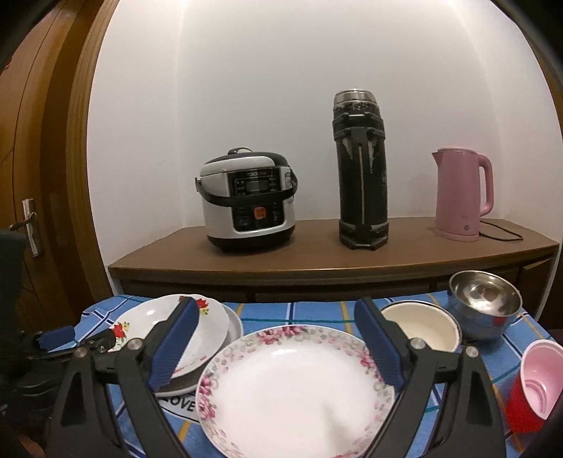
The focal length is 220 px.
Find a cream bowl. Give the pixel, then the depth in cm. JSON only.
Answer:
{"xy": [419, 328], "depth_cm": 20.8}

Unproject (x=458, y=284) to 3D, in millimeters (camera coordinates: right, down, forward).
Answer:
(262, 61, 221)

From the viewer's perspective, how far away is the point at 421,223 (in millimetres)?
575

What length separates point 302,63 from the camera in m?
0.565

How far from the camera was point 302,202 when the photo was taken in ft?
2.345

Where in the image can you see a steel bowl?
[486, 296]

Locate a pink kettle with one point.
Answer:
(461, 194)

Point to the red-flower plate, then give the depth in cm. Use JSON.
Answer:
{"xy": [148, 314], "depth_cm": 27.7}

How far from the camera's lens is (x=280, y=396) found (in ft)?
0.553

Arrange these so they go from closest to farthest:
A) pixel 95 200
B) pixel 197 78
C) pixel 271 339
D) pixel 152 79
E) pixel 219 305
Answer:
pixel 271 339 < pixel 219 305 < pixel 95 200 < pixel 152 79 < pixel 197 78

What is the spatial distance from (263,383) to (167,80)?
937 millimetres

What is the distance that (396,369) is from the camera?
6.1 cm

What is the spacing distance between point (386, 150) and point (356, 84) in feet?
0.854

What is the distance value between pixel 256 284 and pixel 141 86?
0.696 meters

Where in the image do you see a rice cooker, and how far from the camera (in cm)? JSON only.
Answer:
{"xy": [250, 204], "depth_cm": 40.4}

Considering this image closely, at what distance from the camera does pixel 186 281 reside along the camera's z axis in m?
0.384

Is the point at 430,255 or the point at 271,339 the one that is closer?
the point at 271,339

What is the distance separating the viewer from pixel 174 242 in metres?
0.592

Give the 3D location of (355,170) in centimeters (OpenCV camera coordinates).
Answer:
(14.6, -12.9, 35.9)

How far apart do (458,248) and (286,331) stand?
413 millimetres

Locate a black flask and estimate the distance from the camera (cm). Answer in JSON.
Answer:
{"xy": [362, 169], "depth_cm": 35.0}

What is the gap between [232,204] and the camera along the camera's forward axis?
0.399 m

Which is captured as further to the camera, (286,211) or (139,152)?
(139,152)
